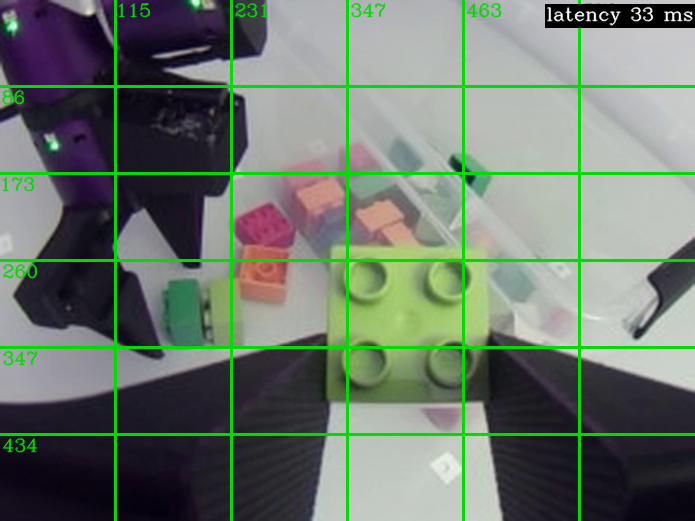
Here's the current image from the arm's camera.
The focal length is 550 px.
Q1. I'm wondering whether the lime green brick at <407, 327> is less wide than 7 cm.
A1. Yes

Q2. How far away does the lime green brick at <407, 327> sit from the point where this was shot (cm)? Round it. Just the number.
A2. 10

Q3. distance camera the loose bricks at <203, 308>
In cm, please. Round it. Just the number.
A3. 32

